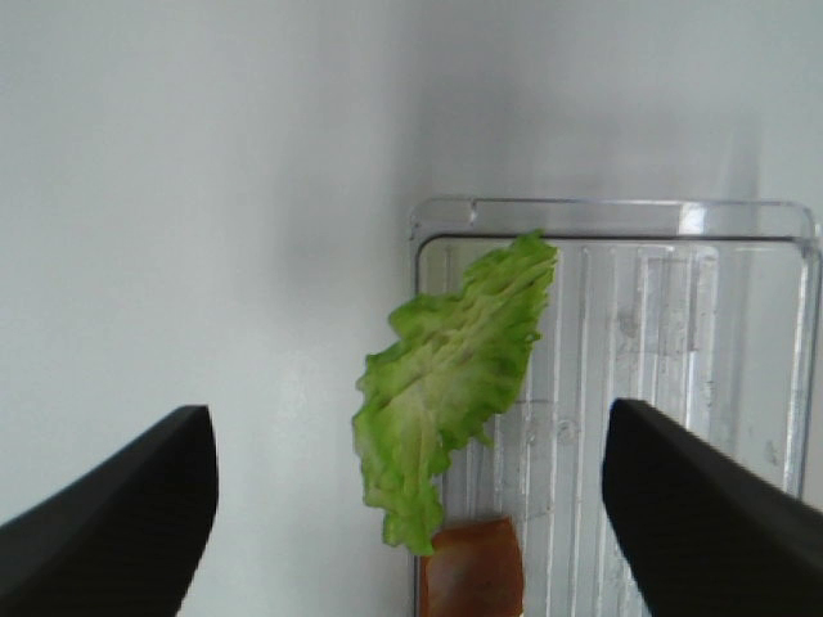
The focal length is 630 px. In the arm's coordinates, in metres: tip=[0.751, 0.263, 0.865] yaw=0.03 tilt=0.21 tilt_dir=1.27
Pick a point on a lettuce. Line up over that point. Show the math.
Lettuce: at (453, 372)
Going straight down, the gripper lands at: (393, 373)
Error right in the picture ~ 0.026 m
Error up in the picture ~ -0.020 m
Picture right, in the arm's axes = (cos(yaw), sin(yaw)) = (cos(0.03), sin(0.03)) = (1.000, 0.030)
Picture up, in the arm's axes = (-sin(yaw), cos(yaw)) = (-0.030, 1.000)
Move = error right * picture right + error up * picture up = 0.026 * (1.000, 0.030) + (-0.020) * (-0.030, 1.000) = (0.027, -0.019) m
Target = tip + move = (0.751, 0.263) + (0.027, -0.019) = (0.778, 0.244) m
Distance to move = sqrt(0.027**2 + (-0.019)**2) = 0.033 m
Lined up to begin with (within 0.02 m)? 0.033 >= 0.02, so no
